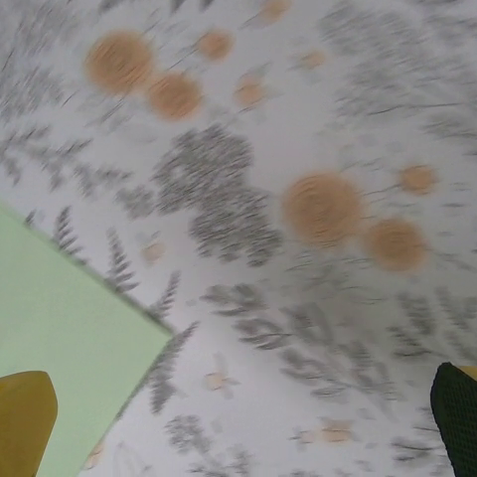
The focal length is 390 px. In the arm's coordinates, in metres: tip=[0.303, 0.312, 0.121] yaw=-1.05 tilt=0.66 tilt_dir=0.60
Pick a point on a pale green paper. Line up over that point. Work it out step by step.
Pale green paper: at (10, 307)
Where the gripper would land: (256, 355)
Gap right in the image ≈ -0.131 m
Gap up in the image ≈ 0.025 m
Image right, in the arm's axes = (cos(yaw), sin(yaw)) = (cos(-1.05), sin(-1.05)) = (0.498, -0.867)
Image up, in the arm's axes = (-sin(yaw), cos(yaw)) = (0.867, 0.498)
Move = gap right × image right + gap up × image up = -0.131 × (0.498, -0.867) + 0.025 × (0.867, 0.498) = (-0.044, 0.126) m
Target = tip + move = (0.303, 0.312) + (-0.044, 0.126) = (0.259, 0.438) m
Distance to move = √((-0.044)² + 0.126²) = 0.133 m
Lined up to begin with (within 0.02 m)? 0.133 ≥ 0.02, so no
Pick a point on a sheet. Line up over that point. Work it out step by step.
Sheet: at (314, 178)
Where the gripper would land: (256, 355)
Gap right in the image ≈ 0.034 m
Gap up in the image ≈ 0.093 m
Image right, in the arm's axes = (cos(yaw), sin(yaw)) = (cos(-1.05), sin(-1.05)) = (0.498, -0.867)
Image up, in the arm's axes = (-sin(yaw), cos(yaw)) = (0.867, 0.498)
Move = gap right × image right + gap up × image up = 0.034 × (0.498, -0.867) + 0.093 × (0.867, 0.498) = (0.098, 0.017) m
Target = tip + move = (0.303, 0.312) + (0.098, 0.017) = (0.401, 0.329) m
Distance to move = √(0.098² + 0.017²) = 0.099 m
Lined up to begin with (within 0.02 m)? 0.099 ≥ 0.02, so no
